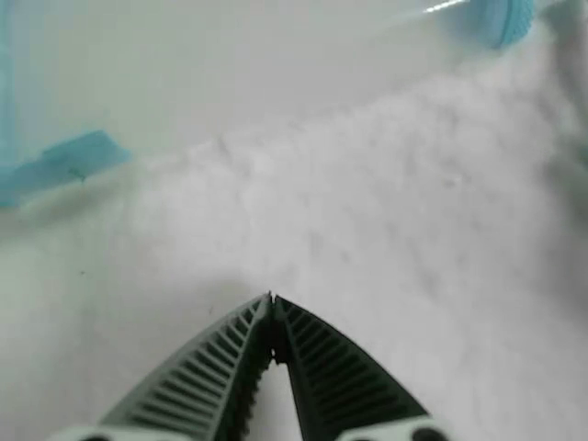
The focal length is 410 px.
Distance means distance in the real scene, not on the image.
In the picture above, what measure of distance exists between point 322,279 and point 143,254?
67mm

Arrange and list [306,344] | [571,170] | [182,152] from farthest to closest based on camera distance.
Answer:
[182,152]
[571,170]
[306,344]

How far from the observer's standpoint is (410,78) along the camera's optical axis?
5.83 inches

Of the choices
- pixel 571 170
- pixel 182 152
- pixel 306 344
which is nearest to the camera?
pixel 306 344

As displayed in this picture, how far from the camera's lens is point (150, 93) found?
16.5 centimetres

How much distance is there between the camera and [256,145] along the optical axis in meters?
0.15

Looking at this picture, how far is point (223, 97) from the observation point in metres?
0.16

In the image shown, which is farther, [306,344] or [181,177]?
[181,177]

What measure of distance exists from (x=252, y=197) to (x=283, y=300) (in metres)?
0.04

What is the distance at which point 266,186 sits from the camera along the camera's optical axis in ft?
0.50

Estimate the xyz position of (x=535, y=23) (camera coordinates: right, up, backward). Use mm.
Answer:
(85, 70, -146)

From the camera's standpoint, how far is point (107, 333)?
0.15m

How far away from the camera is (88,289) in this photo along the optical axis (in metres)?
0.15

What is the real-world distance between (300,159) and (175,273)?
0.06 meters

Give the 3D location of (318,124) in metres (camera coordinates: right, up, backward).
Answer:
(0.009, 0.036, -0.153)

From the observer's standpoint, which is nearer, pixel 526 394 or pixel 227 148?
pixel 526 394

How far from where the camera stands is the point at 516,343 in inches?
5.02

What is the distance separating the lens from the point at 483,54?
0.15m

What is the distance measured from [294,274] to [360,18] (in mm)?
98

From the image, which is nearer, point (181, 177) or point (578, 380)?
point (578, 380)

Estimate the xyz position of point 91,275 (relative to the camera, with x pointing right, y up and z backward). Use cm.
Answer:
(-7.5, -2.0, -15.5)

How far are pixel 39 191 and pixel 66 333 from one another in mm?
55

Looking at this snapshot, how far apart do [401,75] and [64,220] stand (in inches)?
5.37
